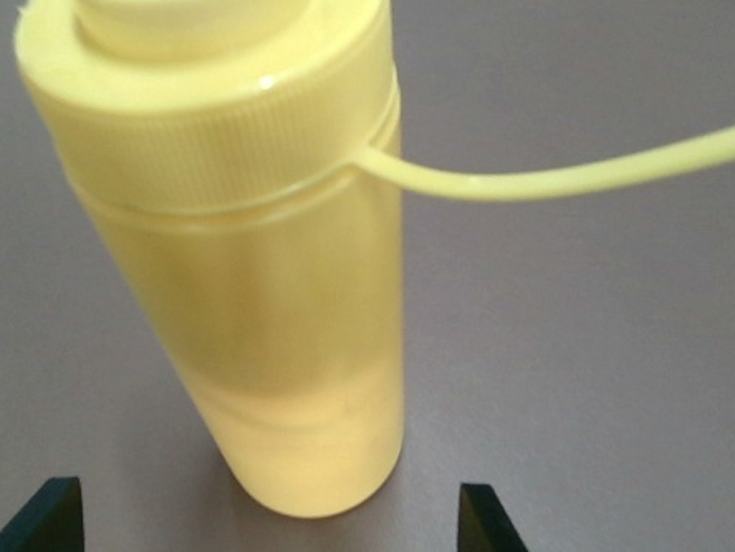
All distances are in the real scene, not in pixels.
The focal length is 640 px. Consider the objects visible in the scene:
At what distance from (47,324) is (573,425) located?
0.213 metres

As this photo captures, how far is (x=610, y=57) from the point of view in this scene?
0.349m

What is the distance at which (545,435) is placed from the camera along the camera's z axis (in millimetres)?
224

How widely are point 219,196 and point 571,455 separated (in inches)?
6.67

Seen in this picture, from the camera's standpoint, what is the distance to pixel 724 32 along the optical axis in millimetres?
354

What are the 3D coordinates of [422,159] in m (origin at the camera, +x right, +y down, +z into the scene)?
(0.026, -0.056, 0.310)

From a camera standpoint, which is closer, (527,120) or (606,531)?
(606,531)

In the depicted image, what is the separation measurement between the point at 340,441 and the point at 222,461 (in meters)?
0.074

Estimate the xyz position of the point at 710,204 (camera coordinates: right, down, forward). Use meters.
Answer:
(0.145, -0.030, 0.281)

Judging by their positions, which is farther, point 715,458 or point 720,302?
point 720,302

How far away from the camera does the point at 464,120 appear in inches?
12.85

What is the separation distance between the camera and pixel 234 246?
0.102m

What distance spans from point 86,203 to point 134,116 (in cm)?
2.7

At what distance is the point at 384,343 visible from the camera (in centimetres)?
15.0

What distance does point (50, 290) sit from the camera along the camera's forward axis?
0.276 m

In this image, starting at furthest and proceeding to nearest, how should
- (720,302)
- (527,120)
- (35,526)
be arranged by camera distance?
1. (527,120)
2. (720,302)
3. (35,526)

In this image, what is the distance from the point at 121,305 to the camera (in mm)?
268

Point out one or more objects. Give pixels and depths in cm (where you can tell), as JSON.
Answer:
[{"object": "bottle", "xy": [240, 244], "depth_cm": 10.2}, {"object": "thin yellow cap tether", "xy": [613, 164]}]
